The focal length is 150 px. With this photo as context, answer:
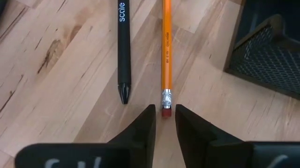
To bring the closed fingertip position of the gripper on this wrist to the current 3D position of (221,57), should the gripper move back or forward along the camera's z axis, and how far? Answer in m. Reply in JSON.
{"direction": "forward", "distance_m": 0.019}

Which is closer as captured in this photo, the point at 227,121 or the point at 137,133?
the point at 137,133

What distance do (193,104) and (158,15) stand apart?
8.4 centimetres

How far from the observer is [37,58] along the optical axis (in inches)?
4.64

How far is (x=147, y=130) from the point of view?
0.07 meters

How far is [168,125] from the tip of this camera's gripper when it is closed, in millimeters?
12

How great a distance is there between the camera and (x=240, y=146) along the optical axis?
40 mm

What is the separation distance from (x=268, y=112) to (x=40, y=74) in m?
0.18

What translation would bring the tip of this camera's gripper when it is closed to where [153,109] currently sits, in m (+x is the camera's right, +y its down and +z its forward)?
(-0.009, -0.003, -0.013)

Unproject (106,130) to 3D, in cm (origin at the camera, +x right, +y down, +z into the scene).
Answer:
(-3.3, 3.2, 10.8)

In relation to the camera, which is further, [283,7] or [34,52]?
[283,7]

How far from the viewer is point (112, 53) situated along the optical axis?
123mm

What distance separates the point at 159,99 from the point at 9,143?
0.11 m

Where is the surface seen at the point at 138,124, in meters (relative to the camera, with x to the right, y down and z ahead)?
(-0.007, 0.019, 0.074)

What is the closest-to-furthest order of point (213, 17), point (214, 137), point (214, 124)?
point (214, 137), point (214, 124), point (213, 17)

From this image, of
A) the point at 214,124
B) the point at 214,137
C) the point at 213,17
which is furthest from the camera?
the point at 213,17

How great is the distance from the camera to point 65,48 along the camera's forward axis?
121 millimetres

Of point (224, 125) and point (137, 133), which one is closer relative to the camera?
point (137, 133)

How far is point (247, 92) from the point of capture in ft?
0.40

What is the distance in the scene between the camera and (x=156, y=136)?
0.357 feet

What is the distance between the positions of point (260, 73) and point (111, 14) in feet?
0.42

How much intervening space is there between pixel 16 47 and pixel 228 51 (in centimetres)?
17.3

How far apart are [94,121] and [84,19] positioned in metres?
0.09

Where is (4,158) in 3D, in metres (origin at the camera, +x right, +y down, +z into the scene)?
(-0.096, 0.049, 0.099)

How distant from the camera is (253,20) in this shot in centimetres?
13.5

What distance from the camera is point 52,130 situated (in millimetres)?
105

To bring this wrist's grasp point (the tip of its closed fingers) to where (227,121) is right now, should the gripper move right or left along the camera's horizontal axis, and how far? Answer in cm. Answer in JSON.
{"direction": "right", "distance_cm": 4.6}
